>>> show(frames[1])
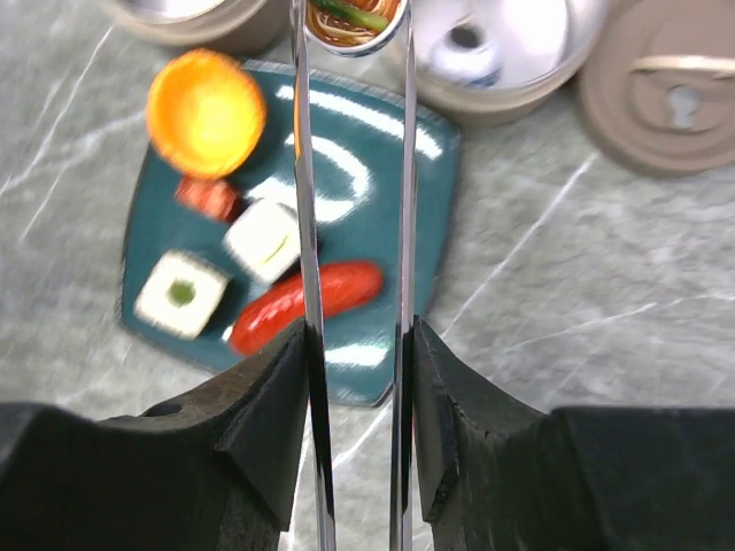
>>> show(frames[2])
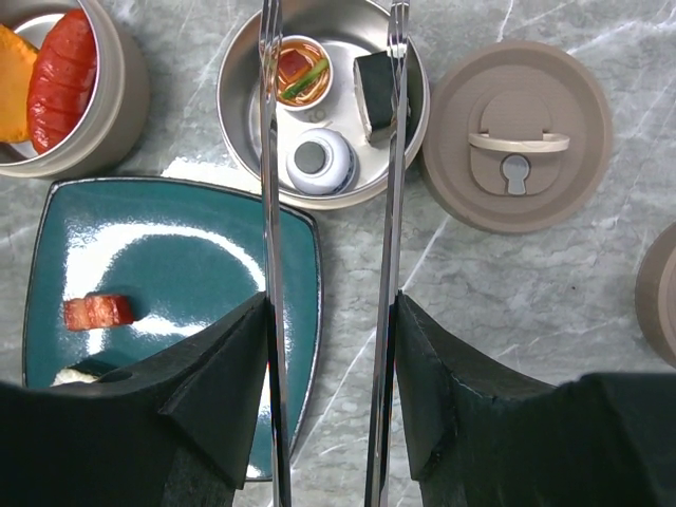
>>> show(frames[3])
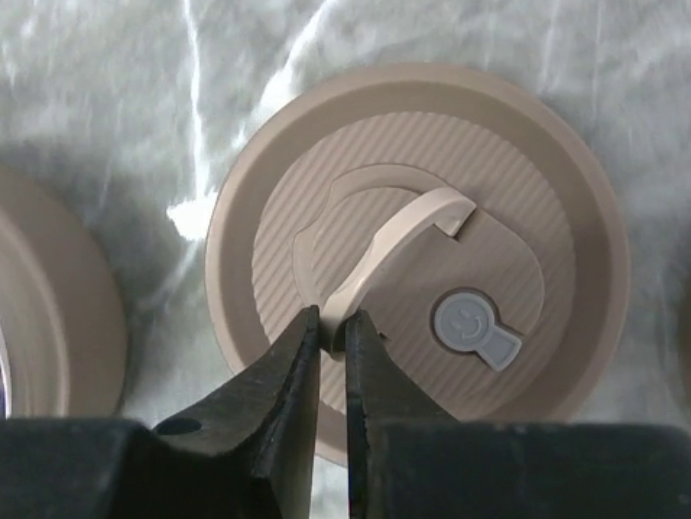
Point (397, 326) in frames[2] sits 130 millimeters from the camera.
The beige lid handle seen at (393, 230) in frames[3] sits 147 millimeters from the camera.
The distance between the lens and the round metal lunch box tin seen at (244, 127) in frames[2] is 255 millimeters.
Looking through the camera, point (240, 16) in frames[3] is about 171 millimeters away.
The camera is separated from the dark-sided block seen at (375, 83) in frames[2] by 220 millimeters.
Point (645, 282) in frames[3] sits 164 millimeters from the camera.
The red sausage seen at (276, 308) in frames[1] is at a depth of 248 millimeters.
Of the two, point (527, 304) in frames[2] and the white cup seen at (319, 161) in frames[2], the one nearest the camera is the white cup seen at (319, 161) in frames[2].
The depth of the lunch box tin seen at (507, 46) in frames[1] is 261 millimeters.
